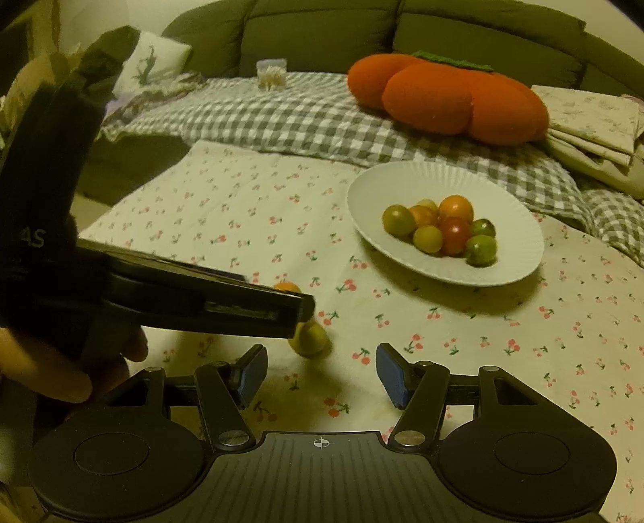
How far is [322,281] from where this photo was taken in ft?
0.86

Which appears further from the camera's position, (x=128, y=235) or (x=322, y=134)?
(x=322, y=134)

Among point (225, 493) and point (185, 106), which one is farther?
point (185, 106)

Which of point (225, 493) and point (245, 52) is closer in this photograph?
point (225, 493)

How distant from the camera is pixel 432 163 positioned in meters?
0.34

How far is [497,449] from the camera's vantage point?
47 mm

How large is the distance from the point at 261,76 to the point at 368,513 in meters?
0.75

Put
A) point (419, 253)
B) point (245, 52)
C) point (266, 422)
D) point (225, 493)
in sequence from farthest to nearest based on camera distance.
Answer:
point (245, 52), point (419, 253), point (266, 422), point (225, 493)

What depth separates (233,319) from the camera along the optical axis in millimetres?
120

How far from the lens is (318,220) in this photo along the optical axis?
31.8 centimetres

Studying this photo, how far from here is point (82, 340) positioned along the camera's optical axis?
0.313 feet

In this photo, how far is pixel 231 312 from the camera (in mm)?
120

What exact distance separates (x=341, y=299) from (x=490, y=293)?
0.14 metres

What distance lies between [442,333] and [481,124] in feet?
0.98

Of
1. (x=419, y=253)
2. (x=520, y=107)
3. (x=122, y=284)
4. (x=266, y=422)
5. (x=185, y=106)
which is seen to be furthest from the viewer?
(x=185, y=106)

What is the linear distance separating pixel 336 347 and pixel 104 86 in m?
1.58

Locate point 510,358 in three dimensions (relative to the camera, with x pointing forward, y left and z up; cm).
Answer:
(19.8, -14.9, -6.3)

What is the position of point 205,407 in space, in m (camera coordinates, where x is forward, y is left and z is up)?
(0.069, 0.030, -0.034)

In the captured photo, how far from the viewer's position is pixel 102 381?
111 mm

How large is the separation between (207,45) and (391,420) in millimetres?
1333

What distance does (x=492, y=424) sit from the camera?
0.06 metres

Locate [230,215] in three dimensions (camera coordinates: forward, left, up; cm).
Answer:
(33.8, 10.8, 7.3)

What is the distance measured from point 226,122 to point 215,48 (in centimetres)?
77.9
